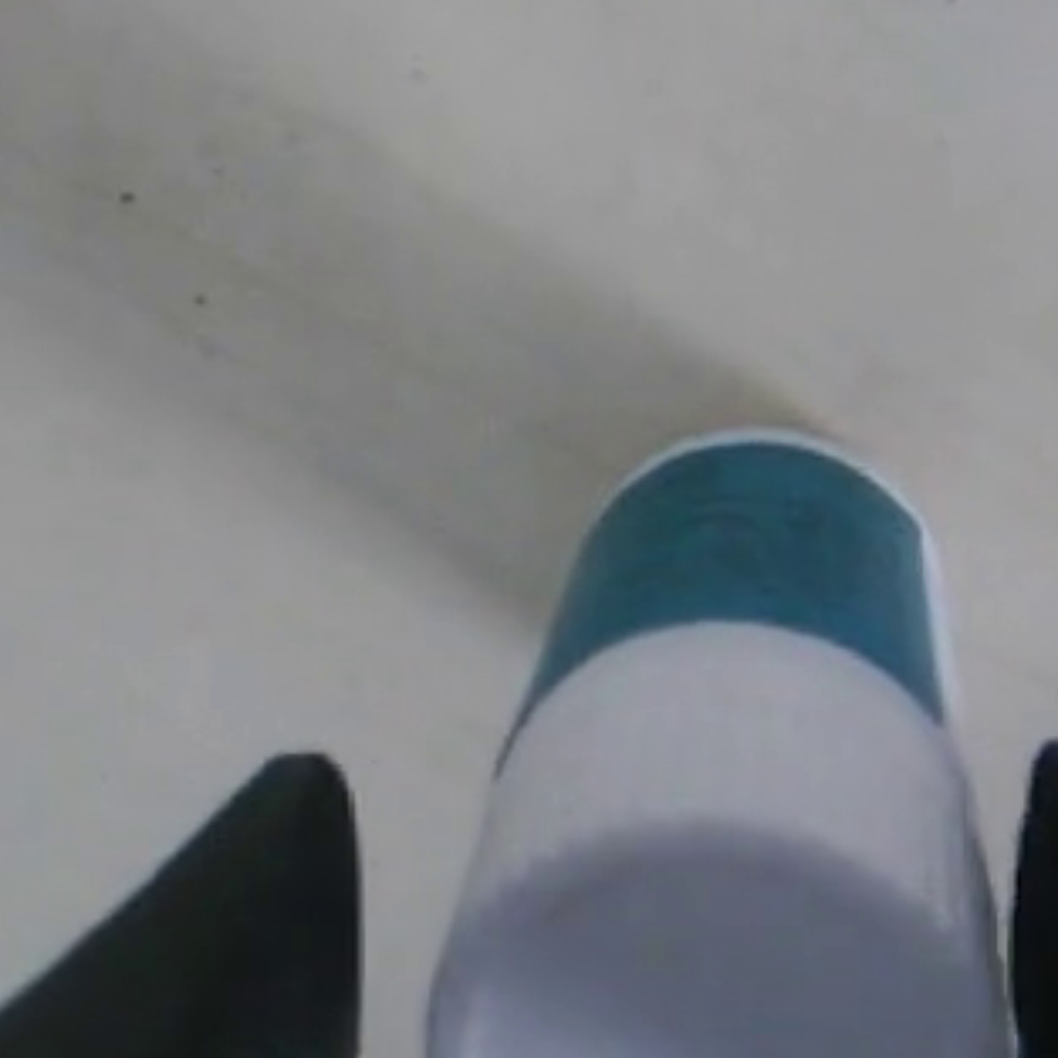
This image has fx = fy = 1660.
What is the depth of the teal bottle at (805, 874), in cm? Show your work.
True size ≈ 3.4 cm
Endpoints: (489, 796), (991, 921)
Apparent size = √((991 − 489)² + (921 − 796)²) = 517 px
Depth = focal length × true size / apparent size = 1660 × 3.4 / 517 = 10.9 cm
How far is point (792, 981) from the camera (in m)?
0.099
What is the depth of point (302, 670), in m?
0.180
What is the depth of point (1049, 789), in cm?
10.9
